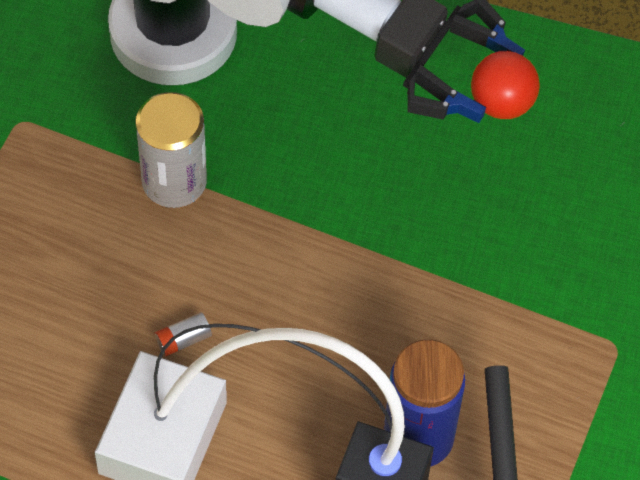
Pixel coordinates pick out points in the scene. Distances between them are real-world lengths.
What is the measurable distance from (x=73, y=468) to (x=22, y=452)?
52 mm

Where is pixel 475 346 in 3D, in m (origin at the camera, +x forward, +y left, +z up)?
(2.118, -0.153, -0.105)

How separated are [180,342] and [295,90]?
0.325 meters

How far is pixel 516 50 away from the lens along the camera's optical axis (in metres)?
2.069

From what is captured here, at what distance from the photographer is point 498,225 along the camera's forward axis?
2.184 meters

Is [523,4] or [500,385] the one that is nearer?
[500,385]

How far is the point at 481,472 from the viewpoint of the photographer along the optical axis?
80.85 inches

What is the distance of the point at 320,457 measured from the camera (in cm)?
205.7

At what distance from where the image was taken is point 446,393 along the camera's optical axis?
192.5cm

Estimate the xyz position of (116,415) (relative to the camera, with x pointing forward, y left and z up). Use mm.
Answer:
(2012, 190, -164)

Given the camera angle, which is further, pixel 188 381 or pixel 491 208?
pixel 491 208

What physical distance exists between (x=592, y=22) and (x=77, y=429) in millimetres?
1287

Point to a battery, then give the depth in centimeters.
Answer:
[185,339], 209.0 centimeters

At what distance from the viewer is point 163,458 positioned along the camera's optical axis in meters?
1.993

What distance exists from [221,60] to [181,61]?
0.048m

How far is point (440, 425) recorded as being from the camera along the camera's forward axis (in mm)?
1966

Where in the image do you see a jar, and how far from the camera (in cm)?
[429, 394], 192.4 cm

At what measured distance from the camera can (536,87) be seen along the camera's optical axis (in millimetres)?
2043
